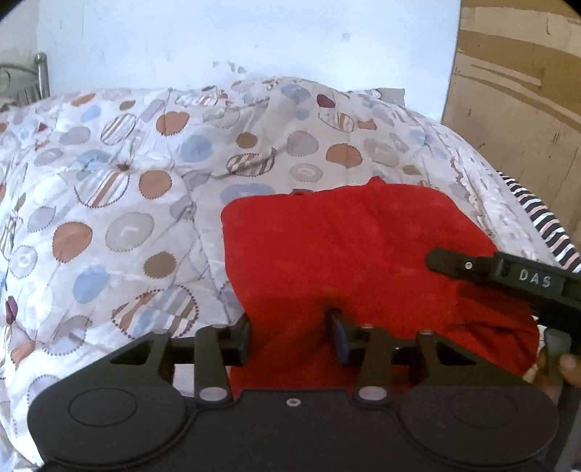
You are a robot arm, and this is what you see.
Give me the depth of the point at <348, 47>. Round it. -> That's 102 cm.
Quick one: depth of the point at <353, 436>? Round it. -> It's 5 cm away.
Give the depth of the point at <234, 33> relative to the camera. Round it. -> Roughly 94 cm.
